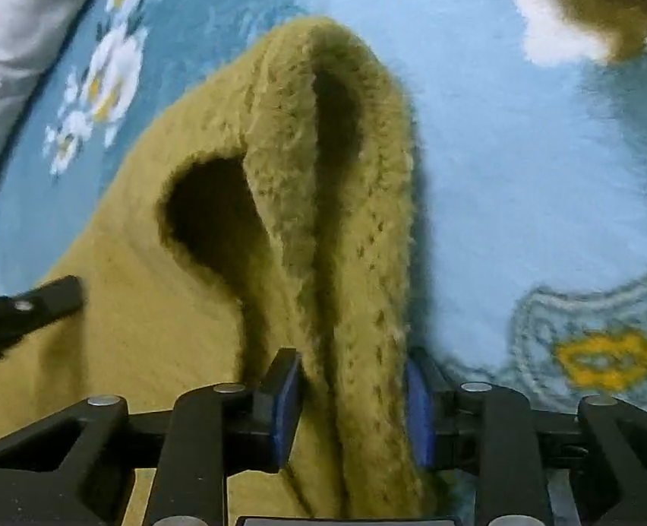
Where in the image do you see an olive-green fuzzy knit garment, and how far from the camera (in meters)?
[282,200], 0.131 meters

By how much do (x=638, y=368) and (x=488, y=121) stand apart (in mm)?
80

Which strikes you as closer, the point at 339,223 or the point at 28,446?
the point at 28,446

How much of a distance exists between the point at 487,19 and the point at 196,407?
13.7cm

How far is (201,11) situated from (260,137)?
0.622 feet

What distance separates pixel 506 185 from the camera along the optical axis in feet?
0.49

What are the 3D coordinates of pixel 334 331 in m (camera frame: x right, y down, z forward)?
(0.003, 0.016, 0.135)

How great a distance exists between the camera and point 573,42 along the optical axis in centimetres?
13.7

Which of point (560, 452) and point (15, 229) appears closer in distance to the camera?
point (560, 452)

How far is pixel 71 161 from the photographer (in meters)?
0.41

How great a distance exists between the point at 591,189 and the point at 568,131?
0.67 inches

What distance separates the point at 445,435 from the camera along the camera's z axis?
92 mm

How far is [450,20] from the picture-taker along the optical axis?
167mm

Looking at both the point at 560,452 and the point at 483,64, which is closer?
the point at 560,452

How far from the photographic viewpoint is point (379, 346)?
132mm

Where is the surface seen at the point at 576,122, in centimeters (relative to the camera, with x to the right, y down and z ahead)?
(6.7, -3.6, 13.6)

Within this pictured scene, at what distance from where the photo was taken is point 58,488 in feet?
0.21

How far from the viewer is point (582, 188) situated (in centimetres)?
13.5
